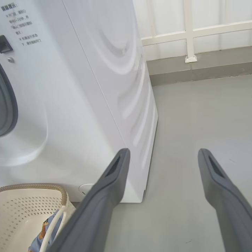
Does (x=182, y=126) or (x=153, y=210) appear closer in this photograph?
(x=153, y=210)

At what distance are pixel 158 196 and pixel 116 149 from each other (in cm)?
23.7

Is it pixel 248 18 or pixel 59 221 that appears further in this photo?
pixel 248 18

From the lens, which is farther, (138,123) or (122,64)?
(138,123)

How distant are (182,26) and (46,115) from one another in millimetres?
925

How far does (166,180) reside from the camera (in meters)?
0.530

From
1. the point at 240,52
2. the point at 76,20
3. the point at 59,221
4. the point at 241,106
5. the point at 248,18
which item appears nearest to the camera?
the point at 76,20

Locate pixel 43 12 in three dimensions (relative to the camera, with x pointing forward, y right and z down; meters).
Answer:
(0.217, -0.095, -0.132)

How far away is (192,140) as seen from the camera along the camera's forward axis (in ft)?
2.026

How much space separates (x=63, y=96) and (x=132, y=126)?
207mm

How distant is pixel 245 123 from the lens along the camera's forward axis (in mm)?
595

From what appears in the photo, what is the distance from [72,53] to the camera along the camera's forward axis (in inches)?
10.12

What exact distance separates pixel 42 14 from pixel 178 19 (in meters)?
0.914

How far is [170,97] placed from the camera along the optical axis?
0.894 metres

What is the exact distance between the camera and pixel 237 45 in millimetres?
985

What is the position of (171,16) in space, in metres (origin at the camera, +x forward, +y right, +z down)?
(0.912, 0.247, -0.604)

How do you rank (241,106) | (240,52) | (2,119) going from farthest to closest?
1. (240,52)
2. (241,106)
3. (2,119)

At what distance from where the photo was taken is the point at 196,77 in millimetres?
940

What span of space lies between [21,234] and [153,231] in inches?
15.85

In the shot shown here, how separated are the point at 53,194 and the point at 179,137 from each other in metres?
0.444

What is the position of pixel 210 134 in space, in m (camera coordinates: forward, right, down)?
(0.614, 0.317, 0.031)

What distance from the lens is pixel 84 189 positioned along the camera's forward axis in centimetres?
47.8

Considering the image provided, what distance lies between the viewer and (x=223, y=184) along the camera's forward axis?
0.075 meters
